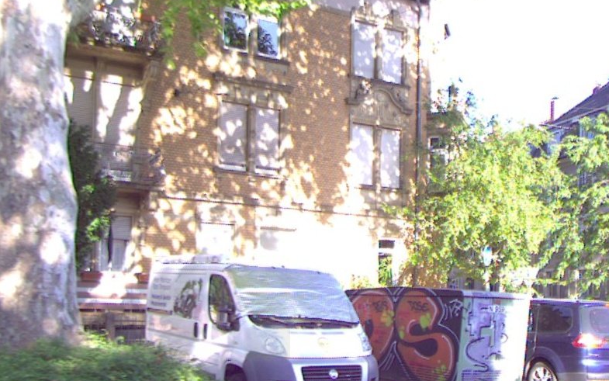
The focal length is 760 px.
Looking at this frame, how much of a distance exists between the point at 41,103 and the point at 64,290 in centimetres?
227

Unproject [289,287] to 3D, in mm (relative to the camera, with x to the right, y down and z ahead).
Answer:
(-213, 1338, 10884)

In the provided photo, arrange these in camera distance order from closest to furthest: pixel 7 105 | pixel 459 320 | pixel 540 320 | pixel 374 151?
pixel 7 105 < pixel 459 320 < pixel 540 320 < pixel 374 151

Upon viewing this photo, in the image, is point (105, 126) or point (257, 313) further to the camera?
point (105, 126)

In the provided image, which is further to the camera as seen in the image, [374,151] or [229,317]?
[374,151]

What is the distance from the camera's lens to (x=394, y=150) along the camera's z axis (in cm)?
2705

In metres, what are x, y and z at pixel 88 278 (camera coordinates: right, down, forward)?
(-5.48, 2.16, 19.67)

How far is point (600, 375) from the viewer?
41.2 ft

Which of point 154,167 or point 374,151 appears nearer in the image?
point 154,167

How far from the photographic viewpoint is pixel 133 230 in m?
22.3

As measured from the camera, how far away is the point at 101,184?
17280 millimetres

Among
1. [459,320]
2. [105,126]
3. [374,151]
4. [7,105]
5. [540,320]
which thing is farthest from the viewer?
[374,151]

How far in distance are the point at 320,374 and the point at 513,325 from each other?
3.60 meters

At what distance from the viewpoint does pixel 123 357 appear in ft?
28.3

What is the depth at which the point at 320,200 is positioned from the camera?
25107 mm

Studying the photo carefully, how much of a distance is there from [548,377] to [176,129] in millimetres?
14014

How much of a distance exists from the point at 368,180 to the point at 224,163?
5180 millimetres

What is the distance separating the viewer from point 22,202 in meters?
9.57

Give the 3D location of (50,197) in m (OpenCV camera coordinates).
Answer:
(-3.12, 0.10, 9.66)

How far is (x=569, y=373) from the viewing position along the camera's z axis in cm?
1260

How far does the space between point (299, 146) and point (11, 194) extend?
15937 mm

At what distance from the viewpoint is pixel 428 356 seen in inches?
456

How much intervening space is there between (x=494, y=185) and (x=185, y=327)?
48.0ft
